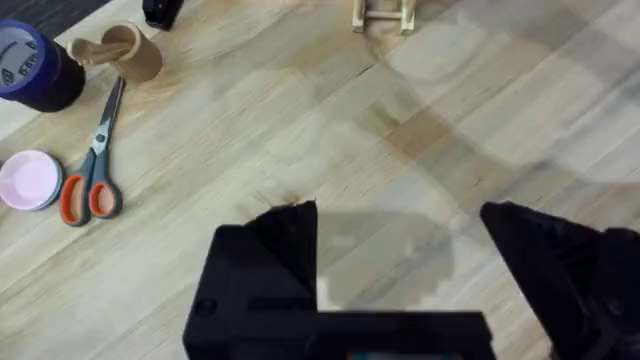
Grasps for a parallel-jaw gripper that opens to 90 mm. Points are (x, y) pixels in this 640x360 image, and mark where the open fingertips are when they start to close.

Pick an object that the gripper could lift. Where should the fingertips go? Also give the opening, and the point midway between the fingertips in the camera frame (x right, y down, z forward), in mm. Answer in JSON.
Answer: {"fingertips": [[94, 74], [99, 9]], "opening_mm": 85, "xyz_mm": [-265, -172, 439]}

